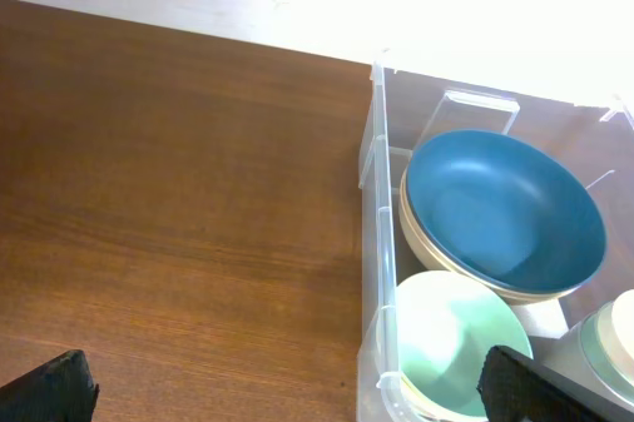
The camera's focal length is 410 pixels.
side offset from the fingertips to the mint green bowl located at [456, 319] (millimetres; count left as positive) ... -149
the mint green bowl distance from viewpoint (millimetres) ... 366
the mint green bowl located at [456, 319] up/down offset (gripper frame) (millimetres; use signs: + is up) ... -165
